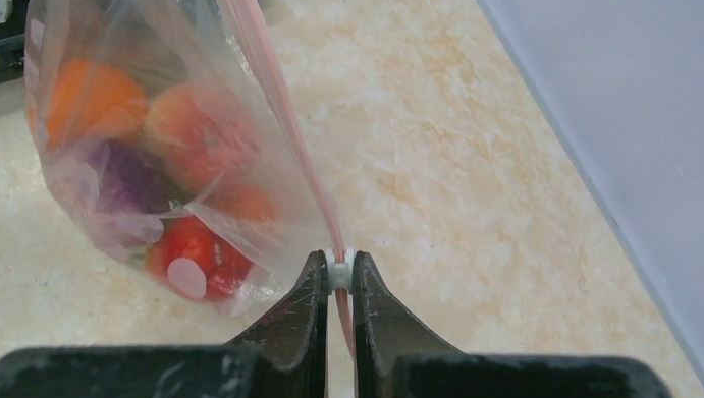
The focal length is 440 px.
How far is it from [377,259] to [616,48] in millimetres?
370

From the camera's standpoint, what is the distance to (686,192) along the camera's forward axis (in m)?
0.49

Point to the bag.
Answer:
[231,202]

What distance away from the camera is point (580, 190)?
0.55 metres

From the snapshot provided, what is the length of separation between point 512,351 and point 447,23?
406mm

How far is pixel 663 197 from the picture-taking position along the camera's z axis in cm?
51.5

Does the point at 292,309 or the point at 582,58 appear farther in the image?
the point at 582,58

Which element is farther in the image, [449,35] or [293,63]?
[449,35]

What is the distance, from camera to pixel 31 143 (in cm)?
37.2

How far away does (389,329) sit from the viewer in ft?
0.28

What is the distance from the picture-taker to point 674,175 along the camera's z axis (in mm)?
494

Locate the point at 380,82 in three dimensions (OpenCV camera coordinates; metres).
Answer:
(0.033, -0.133, 0.507)

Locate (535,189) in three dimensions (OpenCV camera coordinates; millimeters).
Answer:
(222, -11, 529)

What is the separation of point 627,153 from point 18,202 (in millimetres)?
636

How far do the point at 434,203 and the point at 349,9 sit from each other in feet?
0.83

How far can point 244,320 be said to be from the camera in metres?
0.38

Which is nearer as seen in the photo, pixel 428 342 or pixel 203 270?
pixel 428 342

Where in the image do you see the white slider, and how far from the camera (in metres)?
(337, 271), 0.126 metres

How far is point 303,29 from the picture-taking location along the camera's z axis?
49.6cm
